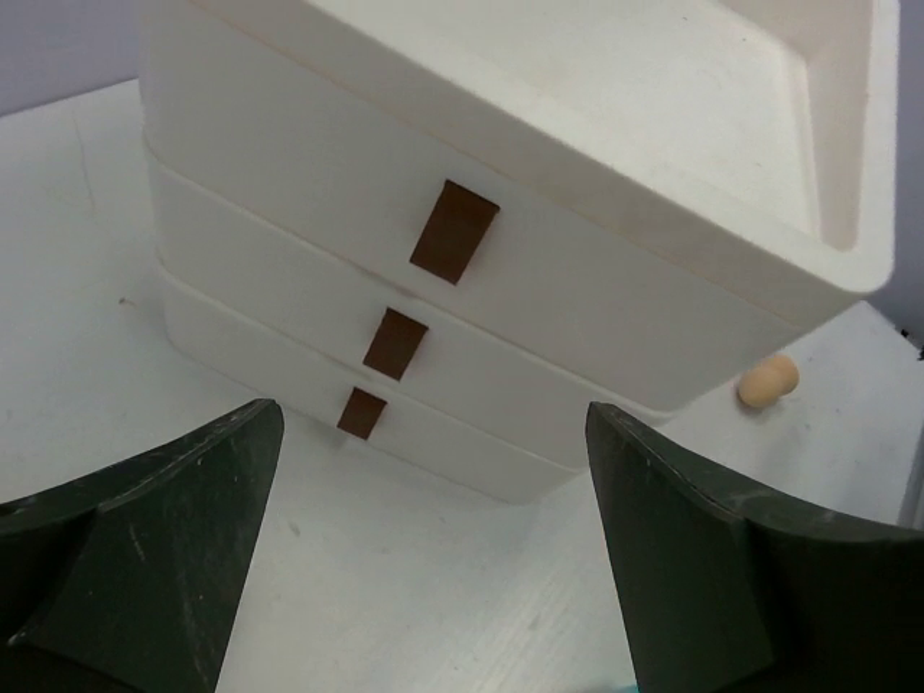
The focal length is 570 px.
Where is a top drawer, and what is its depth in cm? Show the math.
Pixel: (251, 126)
Edges: (144, 68), (727, 378)
Span in the image = sqrt((727 - 144)**2 + (378 - 68)**2) = 660 px
Real span ~ 23.4 cm
Distance = focal length * real span / span in the image = 570 * 23.4 / 660 = 20.2 cm
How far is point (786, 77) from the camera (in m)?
0.256
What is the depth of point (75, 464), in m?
0.303
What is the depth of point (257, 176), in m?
0.204
